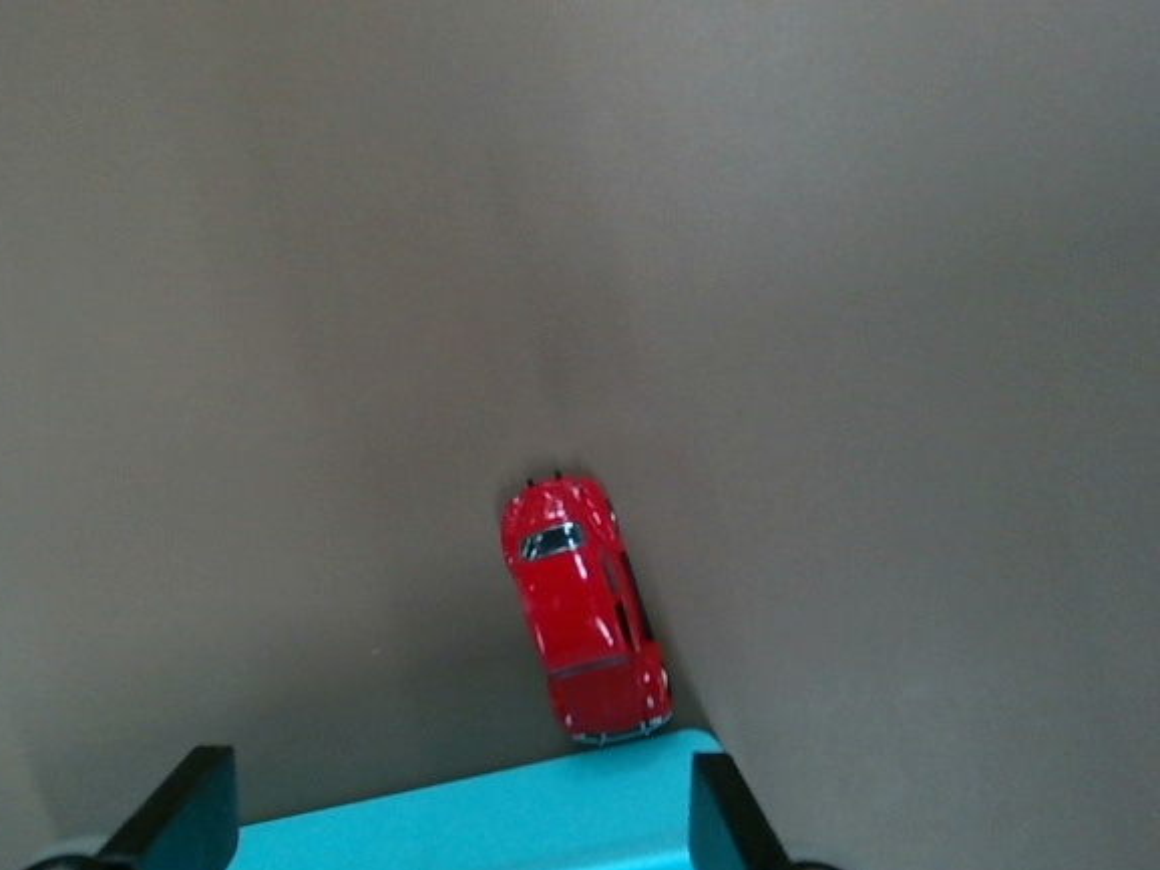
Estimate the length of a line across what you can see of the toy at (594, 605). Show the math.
Physical size ≈ 4.0 cm
Endpoints: (527, 627), (639, 591)
Size in pixels = sqrt((639 - 527)^2 + (627 - 591)^2) = 118 px
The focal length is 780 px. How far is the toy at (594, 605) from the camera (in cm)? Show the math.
Depth = focal length * physical size / size in pixels = 780 * 4.0 / 118 = 26.4 cm
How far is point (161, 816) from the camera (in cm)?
12.2
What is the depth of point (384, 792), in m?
0.309
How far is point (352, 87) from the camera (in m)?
0.267
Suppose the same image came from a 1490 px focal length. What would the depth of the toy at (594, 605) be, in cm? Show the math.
Depth = focal length * physical size / size in pixels = 1490 * 4.0 / 118 = 50.5 cm
